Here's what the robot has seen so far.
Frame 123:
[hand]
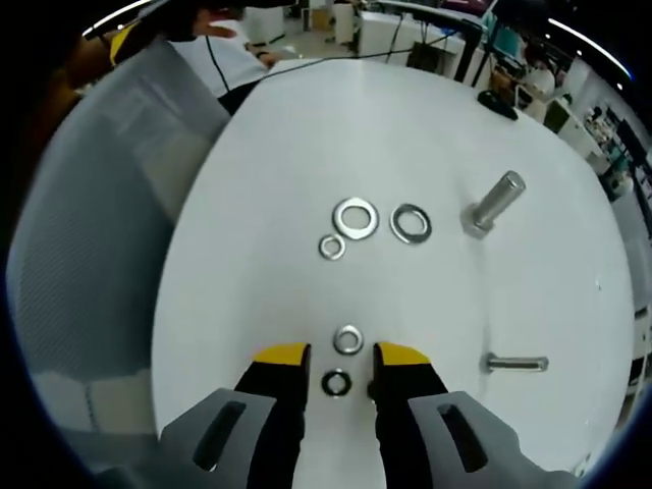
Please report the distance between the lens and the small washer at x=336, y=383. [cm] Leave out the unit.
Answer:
11.8
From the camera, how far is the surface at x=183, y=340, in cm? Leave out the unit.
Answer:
12.4
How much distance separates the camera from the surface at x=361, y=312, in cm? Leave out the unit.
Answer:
13.6
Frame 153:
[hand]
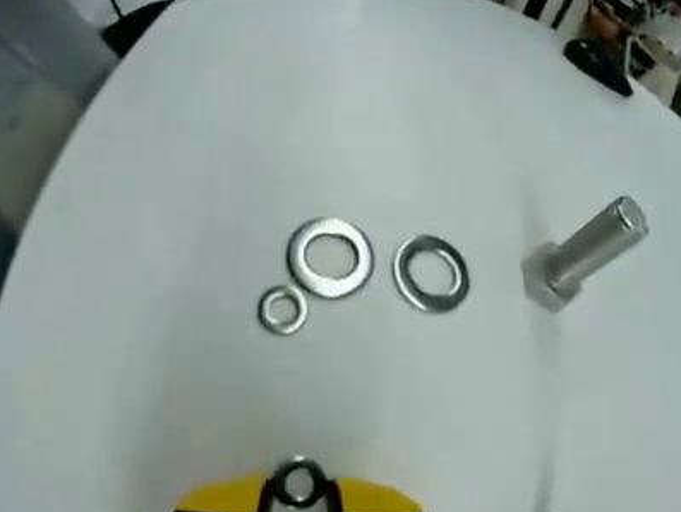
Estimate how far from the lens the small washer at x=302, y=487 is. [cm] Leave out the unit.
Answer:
10.9
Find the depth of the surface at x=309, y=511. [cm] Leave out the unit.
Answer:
10.5
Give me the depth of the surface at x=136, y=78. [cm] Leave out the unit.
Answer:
20.1
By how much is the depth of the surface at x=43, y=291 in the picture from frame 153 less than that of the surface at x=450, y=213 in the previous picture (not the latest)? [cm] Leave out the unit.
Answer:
4.0
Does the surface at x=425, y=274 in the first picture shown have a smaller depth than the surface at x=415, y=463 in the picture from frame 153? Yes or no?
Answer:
No.
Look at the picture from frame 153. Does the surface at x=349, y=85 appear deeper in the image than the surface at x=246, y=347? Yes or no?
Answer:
Yes.
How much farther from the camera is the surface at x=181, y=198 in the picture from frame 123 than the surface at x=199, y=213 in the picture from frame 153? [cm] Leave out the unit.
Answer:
3.5
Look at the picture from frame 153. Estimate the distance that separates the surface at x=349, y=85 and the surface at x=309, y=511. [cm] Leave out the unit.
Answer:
22.1
